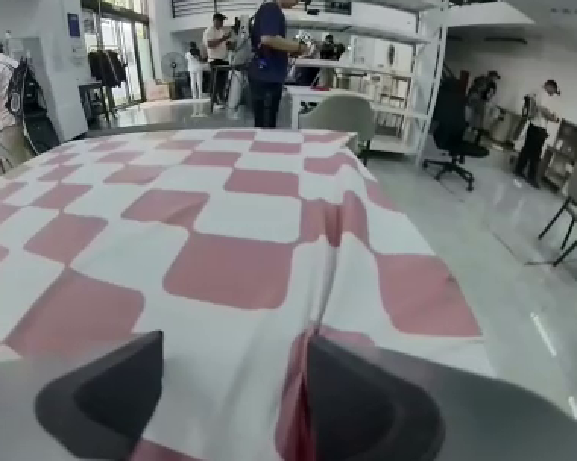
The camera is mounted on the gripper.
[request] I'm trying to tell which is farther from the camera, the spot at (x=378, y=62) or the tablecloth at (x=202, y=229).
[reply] the spot at (x=378, y=62)
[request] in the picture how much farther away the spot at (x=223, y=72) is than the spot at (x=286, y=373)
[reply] 118.1 in
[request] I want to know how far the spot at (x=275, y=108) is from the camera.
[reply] 67.5 in
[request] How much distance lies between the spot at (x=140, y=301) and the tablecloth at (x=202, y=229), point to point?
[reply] 3.1 in
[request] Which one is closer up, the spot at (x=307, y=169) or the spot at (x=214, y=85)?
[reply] the spot at (x=307, y=169)
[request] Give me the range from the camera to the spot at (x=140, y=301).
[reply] 4.8 in
